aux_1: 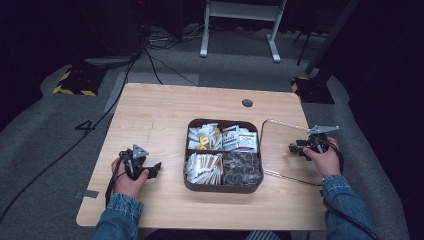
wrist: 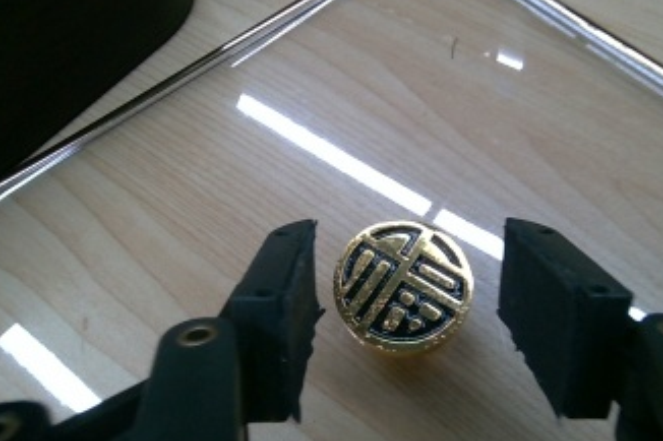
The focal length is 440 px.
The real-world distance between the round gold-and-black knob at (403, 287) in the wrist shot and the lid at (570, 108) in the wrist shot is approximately 10.0 centimeters.
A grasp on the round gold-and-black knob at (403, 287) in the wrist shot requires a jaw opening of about 3.2 centimeters.
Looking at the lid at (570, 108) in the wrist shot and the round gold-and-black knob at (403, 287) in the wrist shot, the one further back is the lid.
